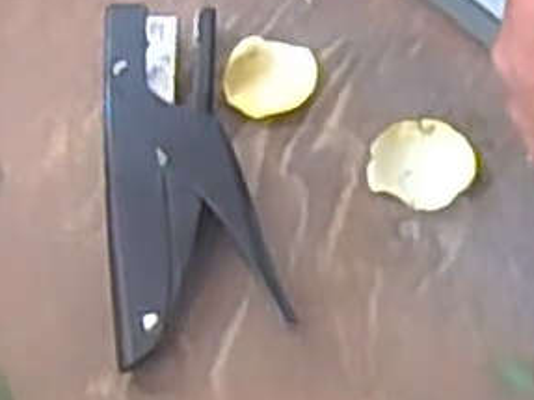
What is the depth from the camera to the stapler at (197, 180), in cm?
52.8
